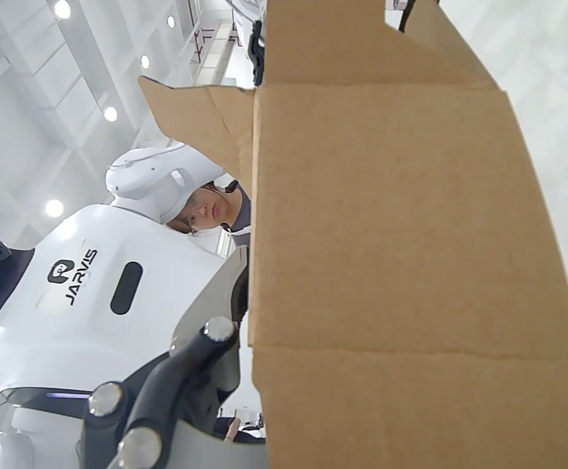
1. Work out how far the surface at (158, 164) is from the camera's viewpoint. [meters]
Looks like 0.526 m.
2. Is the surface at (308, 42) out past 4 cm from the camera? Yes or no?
Yes
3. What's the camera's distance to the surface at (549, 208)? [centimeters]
27.7 cm, roughly.
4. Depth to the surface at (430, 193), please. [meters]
Its depth is about 0.074 m.
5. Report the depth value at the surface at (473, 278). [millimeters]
The surface at (473, 278) sits about 65 mm away.
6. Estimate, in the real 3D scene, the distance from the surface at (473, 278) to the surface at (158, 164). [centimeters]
55.1 cm
